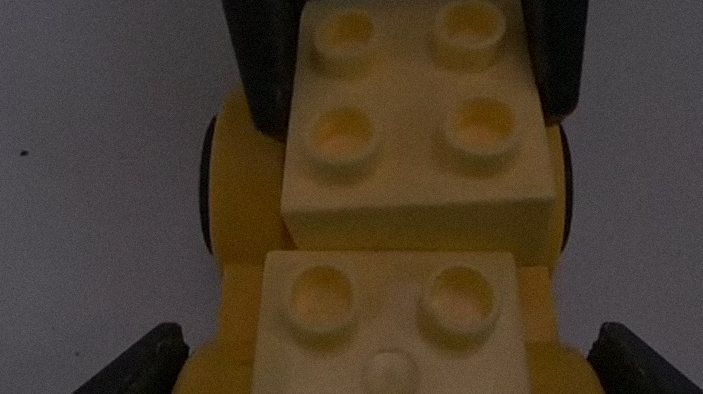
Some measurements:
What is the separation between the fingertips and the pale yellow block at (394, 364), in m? 0.026 m
